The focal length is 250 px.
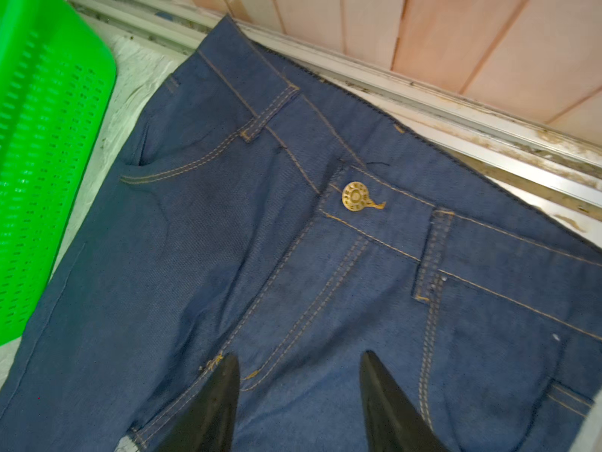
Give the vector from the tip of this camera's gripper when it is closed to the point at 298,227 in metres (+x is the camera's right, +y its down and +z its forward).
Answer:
(0.000, -0.048, 0.101)

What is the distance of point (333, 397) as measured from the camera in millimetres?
188

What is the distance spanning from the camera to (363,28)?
21.3cm

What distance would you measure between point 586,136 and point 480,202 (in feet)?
0.393

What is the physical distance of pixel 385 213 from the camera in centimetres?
18.5

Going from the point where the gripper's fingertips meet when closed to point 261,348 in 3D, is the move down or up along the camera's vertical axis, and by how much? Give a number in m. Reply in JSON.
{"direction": "down", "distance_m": 0.042}

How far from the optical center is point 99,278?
220mm

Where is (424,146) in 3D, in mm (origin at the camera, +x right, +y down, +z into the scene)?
(89, -54, 183)

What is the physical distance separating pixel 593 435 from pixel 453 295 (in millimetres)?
114

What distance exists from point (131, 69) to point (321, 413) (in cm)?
34.1

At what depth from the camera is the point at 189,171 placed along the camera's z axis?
0.702ft

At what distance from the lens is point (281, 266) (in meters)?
0.198

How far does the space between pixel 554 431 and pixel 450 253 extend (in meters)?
0.116

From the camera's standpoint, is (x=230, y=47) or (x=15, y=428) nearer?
(x=230, y=47)

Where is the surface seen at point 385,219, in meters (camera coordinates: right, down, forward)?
(0.061, -0.004, 0.185)

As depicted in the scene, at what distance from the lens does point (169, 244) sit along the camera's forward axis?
20.1 cm

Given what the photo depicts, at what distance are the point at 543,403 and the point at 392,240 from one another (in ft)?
0.429

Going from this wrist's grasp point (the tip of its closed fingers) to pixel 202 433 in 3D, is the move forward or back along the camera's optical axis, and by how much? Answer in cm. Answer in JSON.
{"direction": "back", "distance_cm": 3.5}

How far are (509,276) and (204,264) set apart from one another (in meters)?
0.217

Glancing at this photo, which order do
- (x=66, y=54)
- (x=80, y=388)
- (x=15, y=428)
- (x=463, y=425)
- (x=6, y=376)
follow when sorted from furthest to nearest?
1. (x=6, y=376)
2. (x=15, y=428)
3. (x=80, y=388)
4. (x=66, y=54)
5. (x=463, y=425)

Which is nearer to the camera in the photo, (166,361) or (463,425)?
(463,425)

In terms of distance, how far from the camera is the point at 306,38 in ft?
0.838

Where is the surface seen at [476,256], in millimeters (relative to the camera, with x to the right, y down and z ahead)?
(119, 19, 174)

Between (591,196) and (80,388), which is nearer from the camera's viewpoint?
(591,196)

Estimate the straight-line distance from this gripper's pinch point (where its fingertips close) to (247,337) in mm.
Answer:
121

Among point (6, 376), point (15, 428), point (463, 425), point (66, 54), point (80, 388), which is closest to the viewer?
point (463, 425)

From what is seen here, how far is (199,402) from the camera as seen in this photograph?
7.0cm
